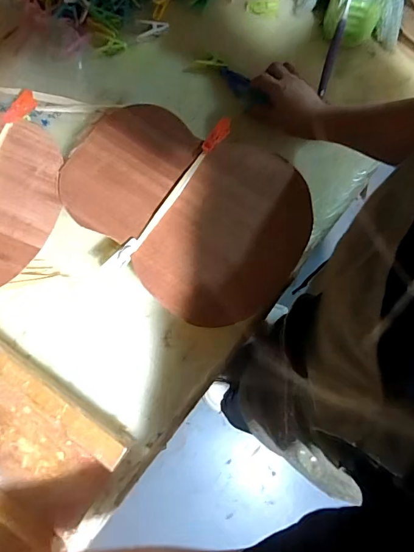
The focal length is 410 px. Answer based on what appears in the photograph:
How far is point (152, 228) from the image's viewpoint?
0.523 m

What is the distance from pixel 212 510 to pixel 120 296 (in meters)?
0.921

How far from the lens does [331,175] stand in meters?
0.634

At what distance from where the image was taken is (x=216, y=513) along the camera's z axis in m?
1.191

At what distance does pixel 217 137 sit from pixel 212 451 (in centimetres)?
102.9

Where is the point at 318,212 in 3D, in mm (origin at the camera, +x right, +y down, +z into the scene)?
(167, -95, 613)

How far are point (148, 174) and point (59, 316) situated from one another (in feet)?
0.741

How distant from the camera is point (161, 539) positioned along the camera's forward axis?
3.694ft

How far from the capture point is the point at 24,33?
0.630 meters

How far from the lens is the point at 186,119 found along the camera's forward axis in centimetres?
62.6

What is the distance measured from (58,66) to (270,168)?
15.02 inches

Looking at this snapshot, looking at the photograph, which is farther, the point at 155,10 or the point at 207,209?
the point at 155,10

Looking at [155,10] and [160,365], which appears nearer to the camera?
[160,365]

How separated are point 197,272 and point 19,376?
24.3cm

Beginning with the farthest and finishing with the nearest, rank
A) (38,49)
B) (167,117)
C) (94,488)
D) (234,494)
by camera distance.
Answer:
(234,494) → (38,49) → (167,117) → (94,488)

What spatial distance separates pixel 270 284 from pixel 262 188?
0.128 m

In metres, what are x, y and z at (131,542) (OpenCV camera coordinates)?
(-0.203, 0.719, 1.103)

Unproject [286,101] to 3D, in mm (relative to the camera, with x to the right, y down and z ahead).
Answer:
(113, -249, 583)

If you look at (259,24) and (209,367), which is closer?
(209,367)

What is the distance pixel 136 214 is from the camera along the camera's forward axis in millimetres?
528

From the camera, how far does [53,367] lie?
53.7 cm

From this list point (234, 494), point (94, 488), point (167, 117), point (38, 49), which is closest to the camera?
point (94, 488)

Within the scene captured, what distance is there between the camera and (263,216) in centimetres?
53.5
